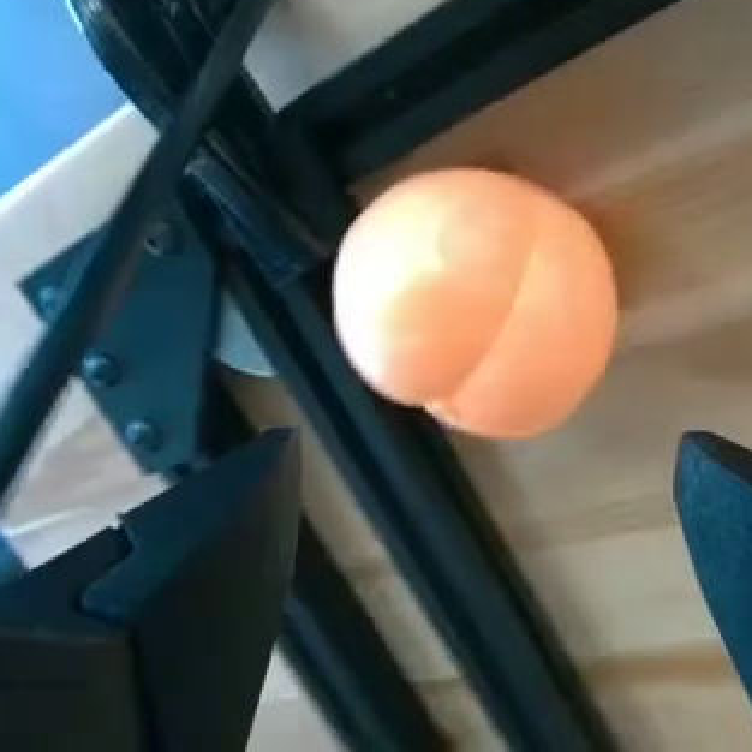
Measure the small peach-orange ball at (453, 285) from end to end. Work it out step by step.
Real size ≈ 5.3 cm
Edges: (346, 232), (606, 362)
Size in the image = √((606 - 346)² + (362 - 232)²) = 291 px
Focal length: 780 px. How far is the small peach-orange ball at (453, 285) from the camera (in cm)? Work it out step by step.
Distance from the camera = focal length · real size / size in the image = 780 · 5.3 / 291 = 14.2 cm
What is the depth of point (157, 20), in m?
0.147
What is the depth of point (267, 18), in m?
0.165
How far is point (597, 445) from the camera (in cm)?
18.2
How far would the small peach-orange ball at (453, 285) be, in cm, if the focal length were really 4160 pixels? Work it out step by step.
Distance from the camera = focal length · real size / size in the image = 4160 · 5.3 / 291 = 75.8 cm
